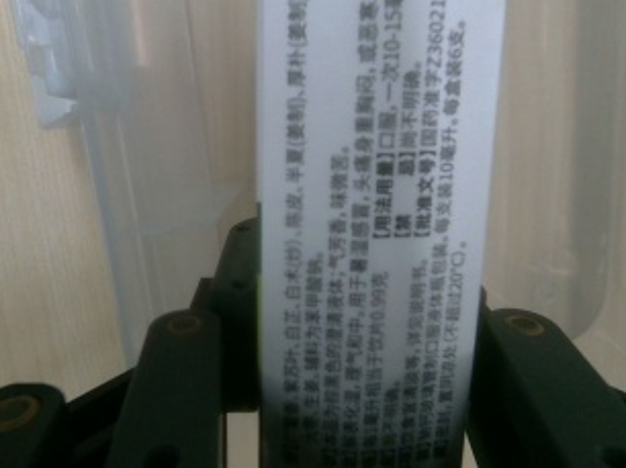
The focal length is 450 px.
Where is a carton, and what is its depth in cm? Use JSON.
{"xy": [379, 213], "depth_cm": 6.2}
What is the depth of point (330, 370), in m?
0.067
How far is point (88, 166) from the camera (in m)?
0.197
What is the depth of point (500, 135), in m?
0.198
